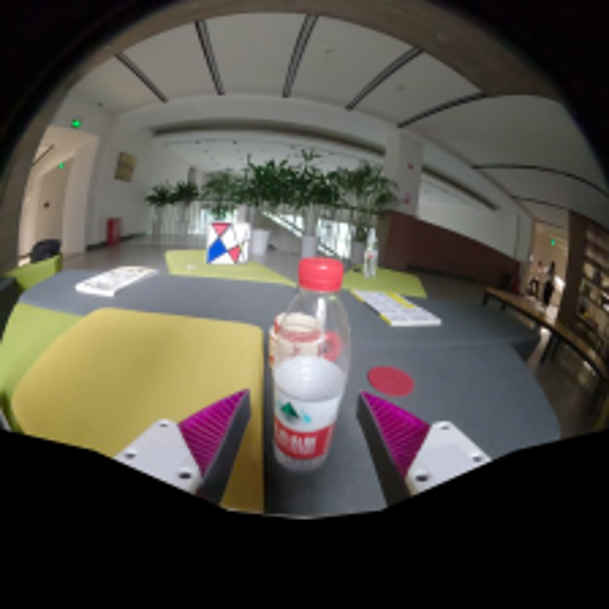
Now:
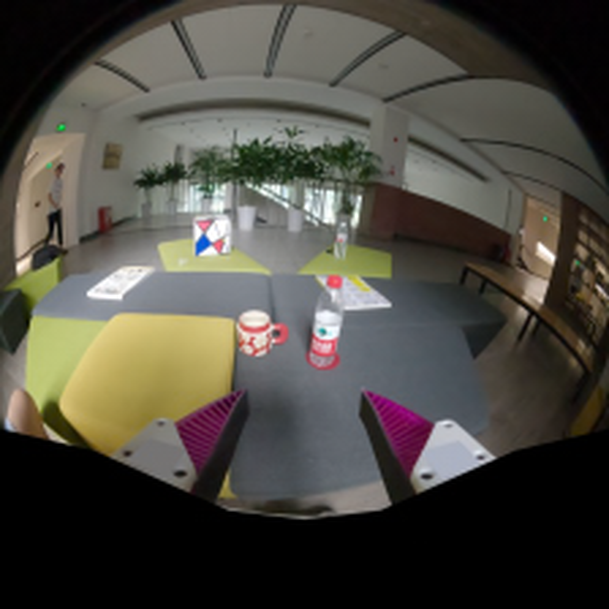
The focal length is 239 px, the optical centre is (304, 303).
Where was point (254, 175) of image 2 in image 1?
[269, 198]
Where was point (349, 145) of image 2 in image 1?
[365, 170]
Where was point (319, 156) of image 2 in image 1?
[335, 181]
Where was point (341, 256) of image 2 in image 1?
[370, 275]
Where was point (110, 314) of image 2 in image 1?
[93, 307]
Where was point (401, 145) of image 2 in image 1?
[415, 172]
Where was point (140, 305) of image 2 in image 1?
[133, 303]
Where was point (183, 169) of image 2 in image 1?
[196, 190]
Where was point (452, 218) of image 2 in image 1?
[465, 248]
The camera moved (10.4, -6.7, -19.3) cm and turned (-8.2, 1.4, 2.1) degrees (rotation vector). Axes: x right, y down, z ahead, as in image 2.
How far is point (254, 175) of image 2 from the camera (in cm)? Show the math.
In image 1: (269, 198)
Lens distortion: too large to triangulate
Depth ~ 337.9 cm
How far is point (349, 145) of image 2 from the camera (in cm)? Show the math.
In image 1: (365, 170)
Lens distortion: too large to triangulate
Depth ~ 346.4 cm
